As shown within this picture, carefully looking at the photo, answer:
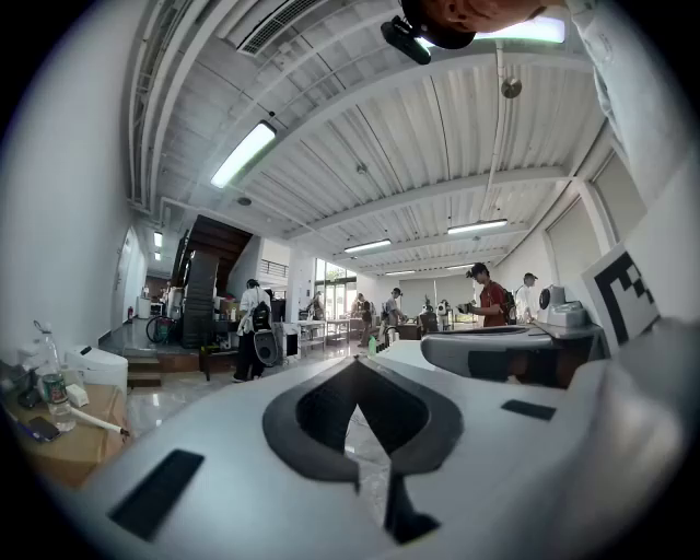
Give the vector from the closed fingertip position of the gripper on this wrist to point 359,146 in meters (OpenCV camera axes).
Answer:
(0.066, -1.496, 1.424)

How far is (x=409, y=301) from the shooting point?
192.79 inches

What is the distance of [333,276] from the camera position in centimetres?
521.6

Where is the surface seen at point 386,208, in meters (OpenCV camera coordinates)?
(0.523, -1.055, 2.399)

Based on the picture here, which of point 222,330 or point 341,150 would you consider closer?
point 341,150

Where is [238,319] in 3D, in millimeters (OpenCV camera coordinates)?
(-1872, 712, 2361)

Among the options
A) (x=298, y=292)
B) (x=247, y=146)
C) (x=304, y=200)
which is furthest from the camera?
(x=298, y=292)

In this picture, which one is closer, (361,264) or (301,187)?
(301,187)

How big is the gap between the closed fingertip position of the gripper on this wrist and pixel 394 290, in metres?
3.730

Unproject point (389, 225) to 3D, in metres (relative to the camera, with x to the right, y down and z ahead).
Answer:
(0.777, -1.064, 3.302)

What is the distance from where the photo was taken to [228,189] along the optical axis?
1965 mm

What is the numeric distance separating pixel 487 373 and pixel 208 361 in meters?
2.975

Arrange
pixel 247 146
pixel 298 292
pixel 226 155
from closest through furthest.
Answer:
pixel 247 146 < pixel 226 155 < pixel 298 292

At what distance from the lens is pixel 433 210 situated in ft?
8.807

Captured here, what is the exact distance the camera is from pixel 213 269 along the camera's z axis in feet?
7.826

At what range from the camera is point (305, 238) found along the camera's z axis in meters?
3.863

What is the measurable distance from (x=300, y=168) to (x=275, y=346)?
2361 millimetres

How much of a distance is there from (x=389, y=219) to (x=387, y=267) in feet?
6.755

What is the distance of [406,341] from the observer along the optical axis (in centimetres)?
241.7

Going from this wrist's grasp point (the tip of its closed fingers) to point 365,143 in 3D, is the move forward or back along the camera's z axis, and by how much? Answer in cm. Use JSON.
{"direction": "forward", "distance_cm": 139.1}

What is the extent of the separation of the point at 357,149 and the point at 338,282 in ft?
12.759

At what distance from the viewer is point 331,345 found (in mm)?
4554

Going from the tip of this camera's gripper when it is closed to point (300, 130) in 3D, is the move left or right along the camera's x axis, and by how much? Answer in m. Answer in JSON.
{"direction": "left", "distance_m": 0.482}

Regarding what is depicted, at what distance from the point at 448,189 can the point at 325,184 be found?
1.722 metres

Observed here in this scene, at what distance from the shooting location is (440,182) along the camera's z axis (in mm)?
1985

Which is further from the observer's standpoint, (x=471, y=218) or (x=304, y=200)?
(x=471, y=218)

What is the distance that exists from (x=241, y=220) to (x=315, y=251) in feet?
6.729
